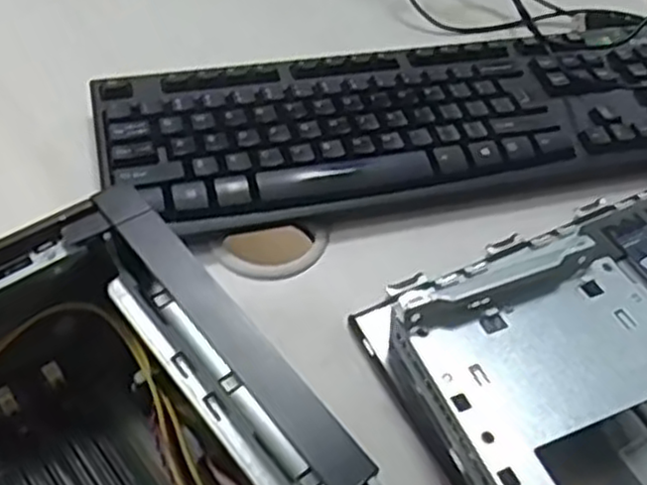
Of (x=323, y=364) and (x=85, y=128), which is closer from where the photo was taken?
(x=323, y=364)

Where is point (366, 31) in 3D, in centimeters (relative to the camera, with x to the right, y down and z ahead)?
(3.5, -17.0, 58.5)

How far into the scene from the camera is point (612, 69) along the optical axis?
1.705 feet

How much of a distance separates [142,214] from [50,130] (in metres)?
0.204

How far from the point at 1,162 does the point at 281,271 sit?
189 millimetres

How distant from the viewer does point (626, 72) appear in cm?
51.8

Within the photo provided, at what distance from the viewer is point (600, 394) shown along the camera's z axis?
330mm

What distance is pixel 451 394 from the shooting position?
330mm

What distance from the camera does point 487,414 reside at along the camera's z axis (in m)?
0.323

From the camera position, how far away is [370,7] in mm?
598

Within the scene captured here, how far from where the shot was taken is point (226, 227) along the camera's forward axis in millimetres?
411

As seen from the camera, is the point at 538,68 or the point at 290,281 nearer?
the point at 290,281

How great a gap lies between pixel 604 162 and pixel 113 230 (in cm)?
31.6

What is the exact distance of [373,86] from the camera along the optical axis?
19.05 inches

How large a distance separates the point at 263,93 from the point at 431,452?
0.246m

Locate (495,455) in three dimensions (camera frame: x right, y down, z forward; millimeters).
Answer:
(71, 88, 309)

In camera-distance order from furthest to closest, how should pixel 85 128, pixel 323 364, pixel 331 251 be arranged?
1. pixel 85 128
2. pixel 331 251
3. pixel 323 364

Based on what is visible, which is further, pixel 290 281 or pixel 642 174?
pixel 642 174

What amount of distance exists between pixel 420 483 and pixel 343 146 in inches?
7.82

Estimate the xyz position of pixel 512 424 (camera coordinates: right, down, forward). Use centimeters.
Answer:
(8.1, 7.7, 31.9)

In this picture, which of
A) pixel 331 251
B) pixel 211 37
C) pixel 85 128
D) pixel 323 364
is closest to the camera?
pixel 323 364

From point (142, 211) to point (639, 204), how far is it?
29.9cm

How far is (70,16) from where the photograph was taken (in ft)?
1.847
